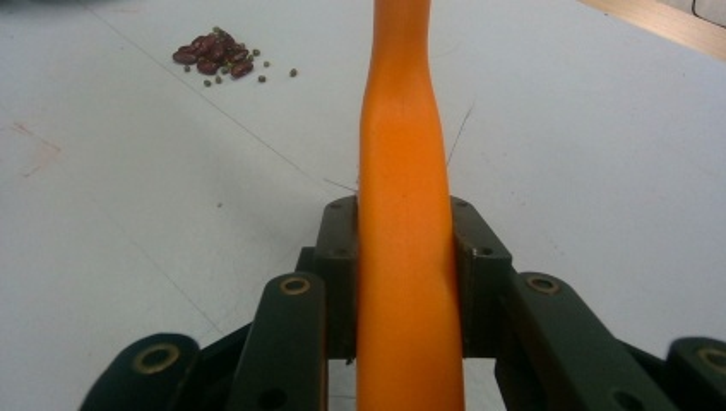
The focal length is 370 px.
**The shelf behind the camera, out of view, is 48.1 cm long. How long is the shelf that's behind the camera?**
The shelf behind the camera is 48.1 cm long.

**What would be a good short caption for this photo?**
Robot gripper holding an orange handle

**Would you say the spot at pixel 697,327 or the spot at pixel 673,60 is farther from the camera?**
The spot at pixel 673,60.

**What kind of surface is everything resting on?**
A pale, whitish tabletop with scuff marks

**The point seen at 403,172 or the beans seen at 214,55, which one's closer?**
The point seen at 403,172.

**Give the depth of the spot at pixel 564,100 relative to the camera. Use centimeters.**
26.9 centimetres.

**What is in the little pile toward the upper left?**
Dark red beans and small round seeds

